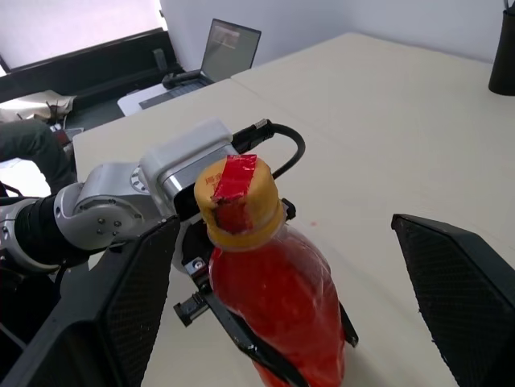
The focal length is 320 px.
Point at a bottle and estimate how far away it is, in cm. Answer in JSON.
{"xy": [269, 274], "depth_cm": 12.1}
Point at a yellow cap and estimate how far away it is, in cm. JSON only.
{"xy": [236, 195], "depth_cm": 9.6}
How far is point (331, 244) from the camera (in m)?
0.34
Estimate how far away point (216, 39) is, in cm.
111.7
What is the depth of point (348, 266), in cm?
32.1
